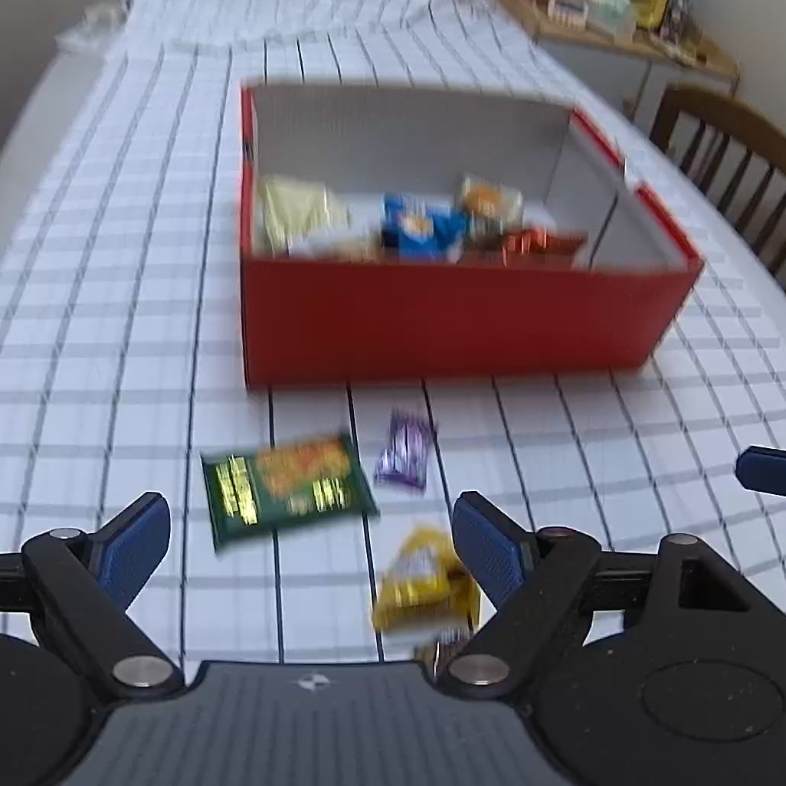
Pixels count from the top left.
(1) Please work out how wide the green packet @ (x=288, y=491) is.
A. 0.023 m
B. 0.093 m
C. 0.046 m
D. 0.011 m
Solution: C. 0.046 m
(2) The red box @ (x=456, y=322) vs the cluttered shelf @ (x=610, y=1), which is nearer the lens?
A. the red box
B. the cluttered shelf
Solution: A. the red box
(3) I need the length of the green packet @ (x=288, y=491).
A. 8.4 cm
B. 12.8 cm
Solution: A. 8.4 cm
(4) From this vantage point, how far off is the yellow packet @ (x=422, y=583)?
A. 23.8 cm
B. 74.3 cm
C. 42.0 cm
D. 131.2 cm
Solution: A. 23.8 cm
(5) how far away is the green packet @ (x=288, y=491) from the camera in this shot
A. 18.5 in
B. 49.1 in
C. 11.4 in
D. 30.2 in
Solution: C. 11.4 in
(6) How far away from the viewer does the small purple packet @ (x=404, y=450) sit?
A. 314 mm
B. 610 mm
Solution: A. 314 mm
